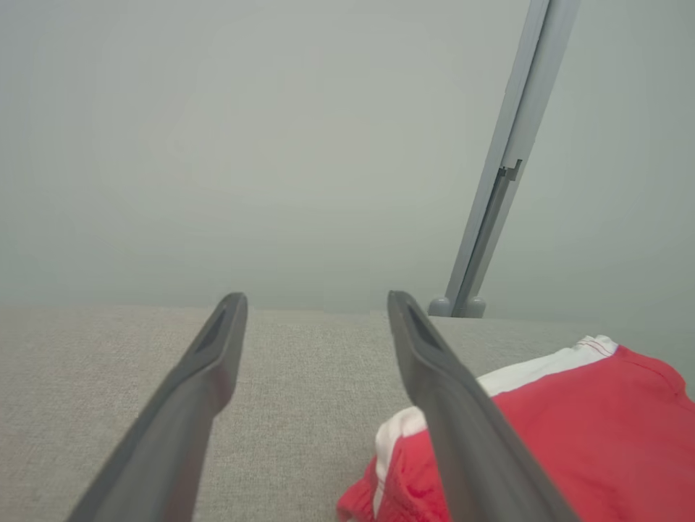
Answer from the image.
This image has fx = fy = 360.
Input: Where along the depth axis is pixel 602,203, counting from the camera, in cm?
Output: Depth: 67.4 cm.
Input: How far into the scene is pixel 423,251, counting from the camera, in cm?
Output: Close to 65.4 cm.
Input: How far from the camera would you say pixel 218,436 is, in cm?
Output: 20.2 cm or so.
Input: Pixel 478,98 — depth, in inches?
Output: I'd say 22.1 in.
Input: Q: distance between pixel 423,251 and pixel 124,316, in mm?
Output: 489 mm or so.
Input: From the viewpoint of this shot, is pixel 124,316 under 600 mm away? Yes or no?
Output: yes
